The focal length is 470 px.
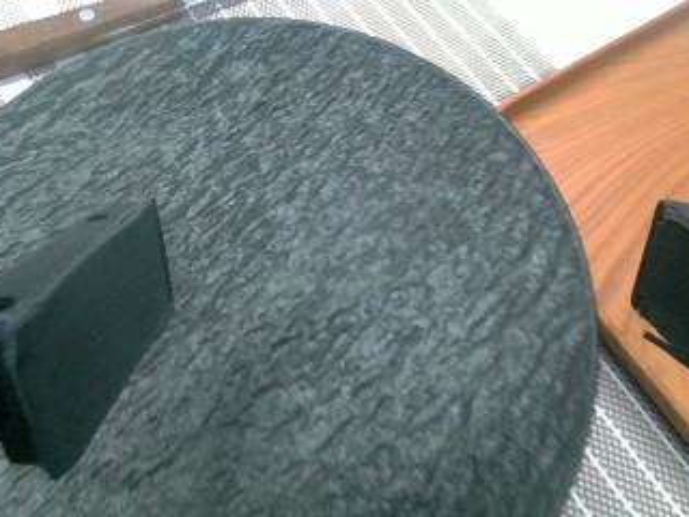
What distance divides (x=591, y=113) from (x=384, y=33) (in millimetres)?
96

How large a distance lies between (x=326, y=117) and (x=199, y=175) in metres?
0.049

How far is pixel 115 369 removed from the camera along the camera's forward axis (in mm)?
74

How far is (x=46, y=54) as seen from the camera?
0.621ft

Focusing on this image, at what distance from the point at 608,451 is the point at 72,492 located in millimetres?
156

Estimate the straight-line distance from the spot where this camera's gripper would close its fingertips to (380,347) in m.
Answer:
0.046

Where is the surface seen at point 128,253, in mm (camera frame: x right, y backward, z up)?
(-34, -77, 1)

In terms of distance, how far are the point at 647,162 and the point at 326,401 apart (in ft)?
0.516

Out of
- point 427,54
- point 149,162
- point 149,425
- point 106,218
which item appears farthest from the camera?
point 427,54

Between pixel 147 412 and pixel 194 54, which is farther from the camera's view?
pixel 194 54

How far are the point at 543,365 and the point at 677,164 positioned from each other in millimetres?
113

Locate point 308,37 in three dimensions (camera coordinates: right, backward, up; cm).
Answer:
(-1.3, -17.7, 8.3)

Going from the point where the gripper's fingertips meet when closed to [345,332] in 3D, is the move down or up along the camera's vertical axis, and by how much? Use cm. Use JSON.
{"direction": "down", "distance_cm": 2.7}

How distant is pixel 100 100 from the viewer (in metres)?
0.165

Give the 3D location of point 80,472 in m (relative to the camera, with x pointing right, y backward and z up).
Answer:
(-0.069, -0.126, -0.056)

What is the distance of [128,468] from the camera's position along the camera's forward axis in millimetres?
127

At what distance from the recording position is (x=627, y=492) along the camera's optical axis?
141mm

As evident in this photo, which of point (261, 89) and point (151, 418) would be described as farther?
point (261, 89)

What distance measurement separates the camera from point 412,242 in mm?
153

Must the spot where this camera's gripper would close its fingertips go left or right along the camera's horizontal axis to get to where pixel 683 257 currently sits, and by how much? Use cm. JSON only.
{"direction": "right", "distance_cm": 4.7}

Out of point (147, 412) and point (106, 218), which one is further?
point (147, 412)

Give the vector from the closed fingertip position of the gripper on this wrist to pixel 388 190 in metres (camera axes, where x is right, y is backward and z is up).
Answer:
(0.004, -0.053, 0.019)

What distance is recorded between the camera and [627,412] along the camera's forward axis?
149 mm

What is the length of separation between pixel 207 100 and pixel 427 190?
85mm

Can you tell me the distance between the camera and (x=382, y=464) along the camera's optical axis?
12.8 cm

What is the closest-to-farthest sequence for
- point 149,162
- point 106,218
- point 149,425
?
point 106,218
point 149,425
point 149,162

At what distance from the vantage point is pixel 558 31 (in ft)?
0.691
